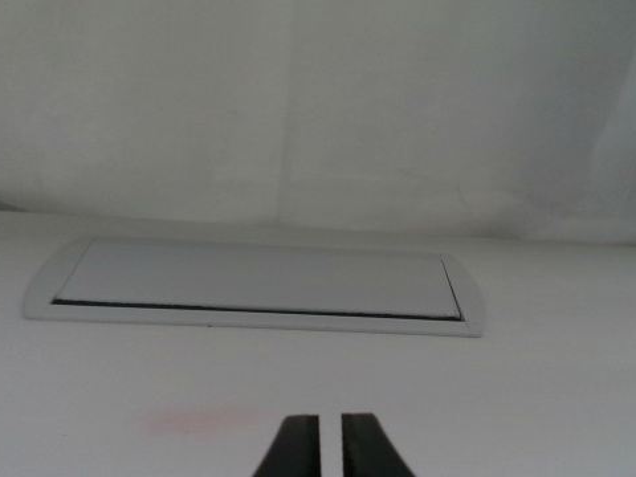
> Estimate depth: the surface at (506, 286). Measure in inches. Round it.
20 inches
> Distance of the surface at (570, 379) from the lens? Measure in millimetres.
396 millimetres
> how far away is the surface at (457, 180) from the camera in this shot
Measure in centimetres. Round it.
55 centimetres
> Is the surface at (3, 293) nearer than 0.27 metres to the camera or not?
no
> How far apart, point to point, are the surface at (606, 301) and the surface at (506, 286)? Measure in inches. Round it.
3 inches
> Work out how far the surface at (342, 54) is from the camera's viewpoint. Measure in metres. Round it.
0.48 metres
